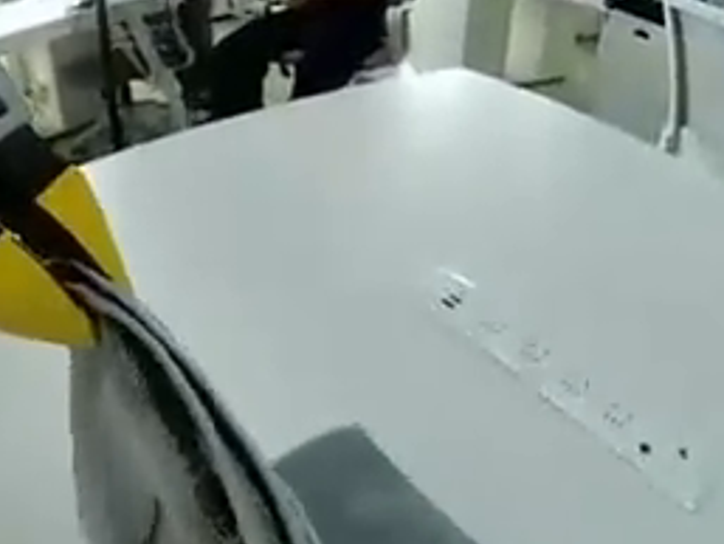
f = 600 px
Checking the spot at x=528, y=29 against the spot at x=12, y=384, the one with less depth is the spot at x=12, y=384.
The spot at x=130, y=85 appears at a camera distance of 258.8cm.
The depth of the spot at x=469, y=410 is 39.9cm.
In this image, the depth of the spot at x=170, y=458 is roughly 14.5cm.
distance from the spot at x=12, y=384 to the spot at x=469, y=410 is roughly 33.9cm
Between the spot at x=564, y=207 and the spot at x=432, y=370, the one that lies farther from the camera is the spot at x=564, y=207.
